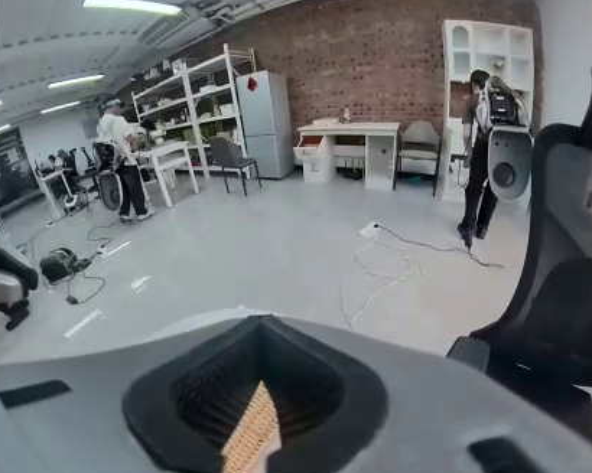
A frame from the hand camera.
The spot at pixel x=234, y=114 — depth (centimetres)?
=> Roughly 273.1 centimetres from the viewpoint.
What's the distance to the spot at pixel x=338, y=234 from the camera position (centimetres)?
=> Its depth is about 189.8 centimetres.
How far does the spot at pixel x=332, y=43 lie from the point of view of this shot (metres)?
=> Somewhere near 2.218 metres.
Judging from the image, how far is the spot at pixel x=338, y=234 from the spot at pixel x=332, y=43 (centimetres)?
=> approx 248.8 centimetres
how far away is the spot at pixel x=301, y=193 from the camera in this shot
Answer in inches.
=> I'd say 105.2 inches.
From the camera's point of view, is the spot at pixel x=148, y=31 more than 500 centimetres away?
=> no
